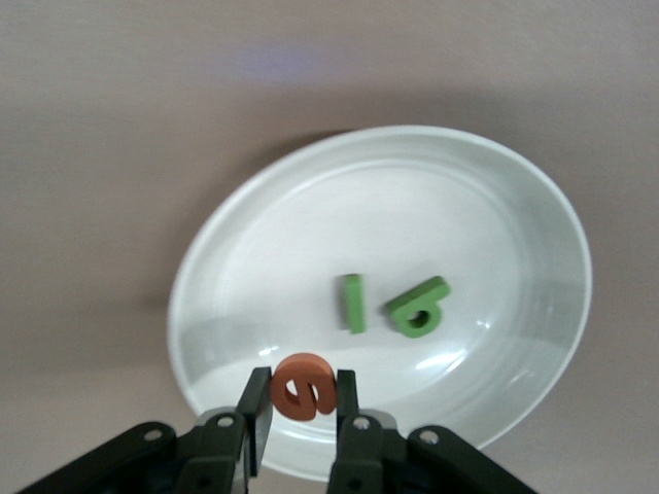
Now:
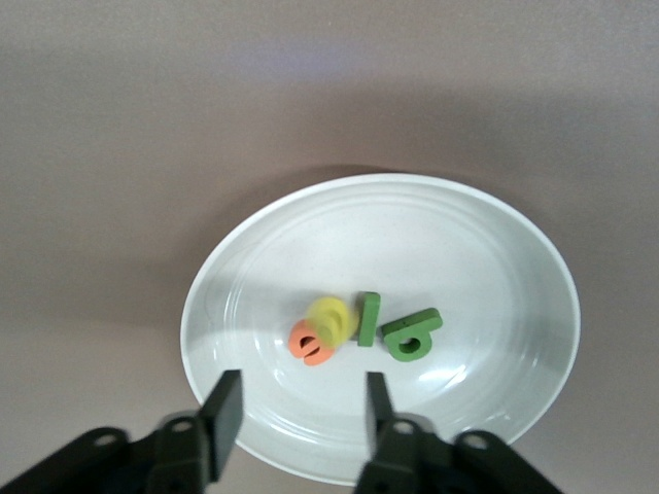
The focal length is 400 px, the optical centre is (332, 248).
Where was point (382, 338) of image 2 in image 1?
[388, 316]
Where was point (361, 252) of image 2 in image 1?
[357, 225]
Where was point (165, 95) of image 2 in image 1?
[122, 74]
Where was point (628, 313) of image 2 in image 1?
[630, 255]
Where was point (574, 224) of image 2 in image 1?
[568, 169]
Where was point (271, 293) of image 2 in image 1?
[265, 284]
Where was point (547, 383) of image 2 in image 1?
[563, 337]
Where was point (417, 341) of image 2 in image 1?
[426, 313]
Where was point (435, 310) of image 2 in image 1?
[440, 277]
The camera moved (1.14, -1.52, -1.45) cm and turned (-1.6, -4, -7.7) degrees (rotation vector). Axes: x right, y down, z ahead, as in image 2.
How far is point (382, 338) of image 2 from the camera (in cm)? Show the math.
Same point in image 1: (388, 316)
Lens distortion: small
Without the rotation = (388, 316) rotated by (1.6, 4, 7.7) degrees = (407, 314)
Disparity in x = 407 − 382 = 25 px
Pixels from centre = 407 − 332 = 75 px
Depth = (focal length × move right − pixels from centre × move ahead) / disparity = (400 × 1.14 − 75 × (-1.45)) / 25 = (456 − (-108.75)) / 25 = 564.75 / 25 = 22.6 cm
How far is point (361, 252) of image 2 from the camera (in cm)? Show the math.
Same point in image 1: (357, 225)
Lens distortion: small
Without the rotation = (357, 225) rotated by (1.6, 4, 7.7) degrees = (389, 219)
Disparity in y = 219 − 252 = -33 px
Pixels from centre = 219 − 248 = -29 px
Depth = (focal length × move down − pixels from centre × move ahead) / disparity = (400 × (-1.52) − (-29) × (-1.45)) / (-33) = (-608 − 42.05) / (-33) = -650.05 / (-33) = 19.7 cm
